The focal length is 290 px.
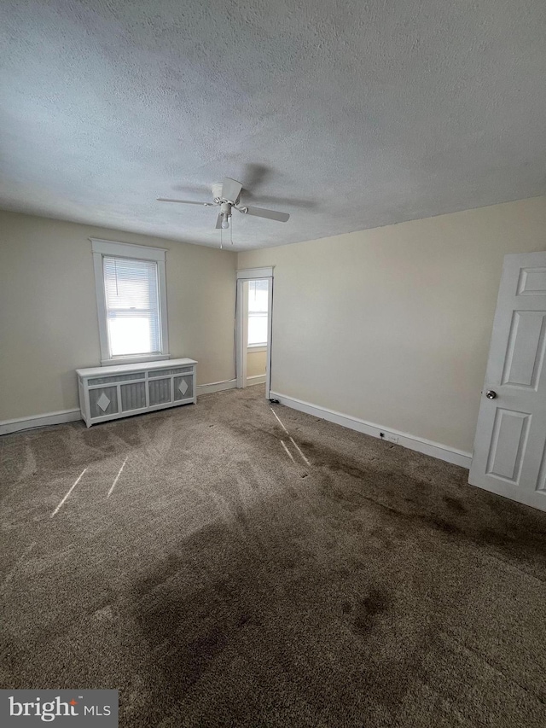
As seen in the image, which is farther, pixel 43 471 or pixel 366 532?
pixel 43 471

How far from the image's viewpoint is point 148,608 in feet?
5.02

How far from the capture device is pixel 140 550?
6.23 feet

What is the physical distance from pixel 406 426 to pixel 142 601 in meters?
2.99

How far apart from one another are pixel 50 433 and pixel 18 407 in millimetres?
510

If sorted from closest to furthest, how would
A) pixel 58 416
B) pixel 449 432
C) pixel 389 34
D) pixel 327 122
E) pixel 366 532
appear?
1. pixel 389 34
2. pixel 327 122
3. pixel 366 532
4. pixel 449 432
5. pixel 58 416

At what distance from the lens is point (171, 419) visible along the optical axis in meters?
4.09

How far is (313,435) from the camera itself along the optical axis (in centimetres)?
372

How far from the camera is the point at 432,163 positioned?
6.26ft

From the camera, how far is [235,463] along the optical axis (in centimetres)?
298

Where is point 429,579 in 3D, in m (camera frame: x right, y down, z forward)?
(0.95, 1.30, 1.75)

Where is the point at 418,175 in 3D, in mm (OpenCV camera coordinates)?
(1051, -1362, 2084)

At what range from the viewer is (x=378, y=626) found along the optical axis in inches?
58.0

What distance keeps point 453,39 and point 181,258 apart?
4199mm

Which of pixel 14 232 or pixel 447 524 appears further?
pixel 14 232

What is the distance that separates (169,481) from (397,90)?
308cm

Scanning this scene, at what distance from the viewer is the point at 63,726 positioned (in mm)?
1100

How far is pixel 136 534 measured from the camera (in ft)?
6.67

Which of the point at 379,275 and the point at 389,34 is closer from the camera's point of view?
the point at 389,34

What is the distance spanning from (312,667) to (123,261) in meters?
4.62

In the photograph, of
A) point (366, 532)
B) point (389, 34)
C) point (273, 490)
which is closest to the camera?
point (389, 34)

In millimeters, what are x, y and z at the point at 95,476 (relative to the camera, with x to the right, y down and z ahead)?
(-1657, 1049, 2688)

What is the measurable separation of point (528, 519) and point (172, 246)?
5.23 metres
